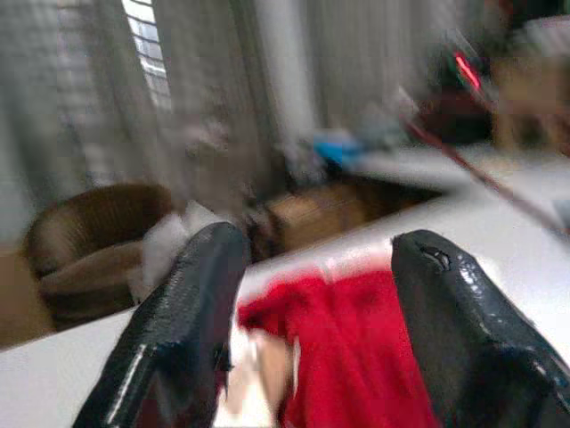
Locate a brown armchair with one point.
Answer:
(88, 231)

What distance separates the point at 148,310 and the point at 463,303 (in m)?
0.056

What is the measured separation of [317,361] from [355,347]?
0.146ft

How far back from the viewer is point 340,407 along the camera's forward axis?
265 millimetres

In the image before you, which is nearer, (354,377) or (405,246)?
(405,246)

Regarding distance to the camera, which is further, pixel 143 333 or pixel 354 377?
pixel 354 377

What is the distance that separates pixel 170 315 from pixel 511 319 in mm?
58

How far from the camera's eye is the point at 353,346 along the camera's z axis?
1.081 ft

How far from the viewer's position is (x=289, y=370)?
12.25 inches

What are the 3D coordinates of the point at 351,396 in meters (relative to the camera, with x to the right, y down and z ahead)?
(0.048, 0.137, 0.272)

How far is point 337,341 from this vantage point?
1.055ft

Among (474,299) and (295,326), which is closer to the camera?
(474,299)

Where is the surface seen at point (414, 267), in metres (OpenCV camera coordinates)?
(0.030, 0.013, 0.086)

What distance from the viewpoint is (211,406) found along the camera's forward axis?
7.1 centimetres

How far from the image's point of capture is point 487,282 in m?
0.069

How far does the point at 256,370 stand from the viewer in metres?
0.301

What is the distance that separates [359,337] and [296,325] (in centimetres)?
6.3

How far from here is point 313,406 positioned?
0.874 feet
